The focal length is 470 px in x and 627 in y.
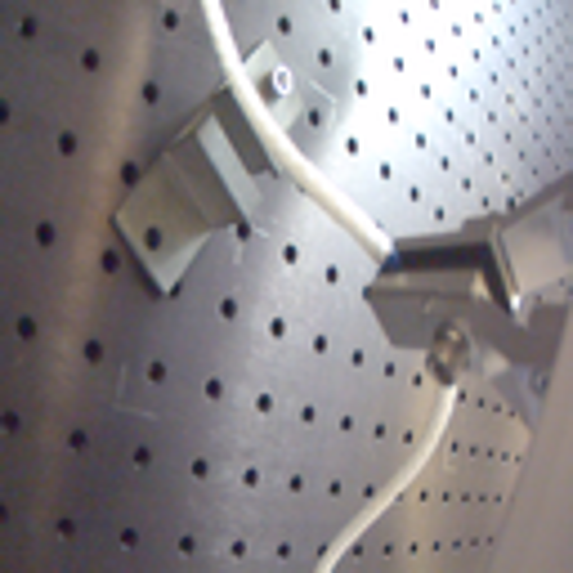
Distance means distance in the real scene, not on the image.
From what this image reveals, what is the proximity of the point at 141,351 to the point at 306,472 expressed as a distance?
0.090 metres

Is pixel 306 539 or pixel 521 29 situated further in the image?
pixel 521 29

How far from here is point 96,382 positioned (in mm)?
154

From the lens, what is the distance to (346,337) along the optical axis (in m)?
0.224

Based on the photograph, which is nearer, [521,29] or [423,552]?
[423,552]

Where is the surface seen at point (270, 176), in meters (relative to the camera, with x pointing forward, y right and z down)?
(0.196, -0.008, -0.036)

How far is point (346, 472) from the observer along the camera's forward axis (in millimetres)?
226

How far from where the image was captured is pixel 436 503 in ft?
0.895

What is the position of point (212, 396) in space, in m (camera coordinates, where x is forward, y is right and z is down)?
(0.188, -0.032, 0.032)

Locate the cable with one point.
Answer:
[315, 190]

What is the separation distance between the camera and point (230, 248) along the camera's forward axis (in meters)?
0.186

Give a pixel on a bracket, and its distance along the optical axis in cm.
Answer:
(203,181), 16.0 cm

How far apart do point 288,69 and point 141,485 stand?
0.145 meters

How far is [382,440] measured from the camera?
0.791 ft

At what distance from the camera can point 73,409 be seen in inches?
5.88

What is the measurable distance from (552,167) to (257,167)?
0.321 metres

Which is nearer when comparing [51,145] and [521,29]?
[51,145]

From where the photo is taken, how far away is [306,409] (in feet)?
0.714

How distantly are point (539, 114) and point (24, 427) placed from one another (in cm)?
40.4
